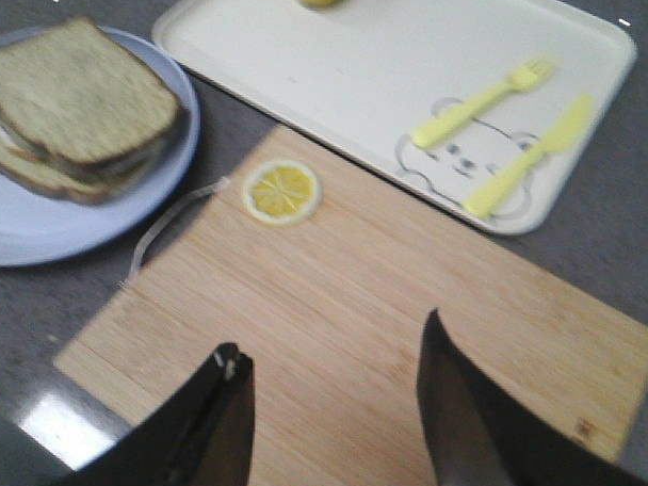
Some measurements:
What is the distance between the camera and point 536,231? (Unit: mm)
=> 409 mm.
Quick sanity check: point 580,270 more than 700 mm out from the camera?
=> No.
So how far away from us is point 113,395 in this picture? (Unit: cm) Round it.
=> 33 cm.
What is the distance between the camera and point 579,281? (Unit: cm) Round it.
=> 39 cm.
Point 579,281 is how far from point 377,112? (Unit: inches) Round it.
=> 8 in.
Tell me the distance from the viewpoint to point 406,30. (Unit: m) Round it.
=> 0.49 m.
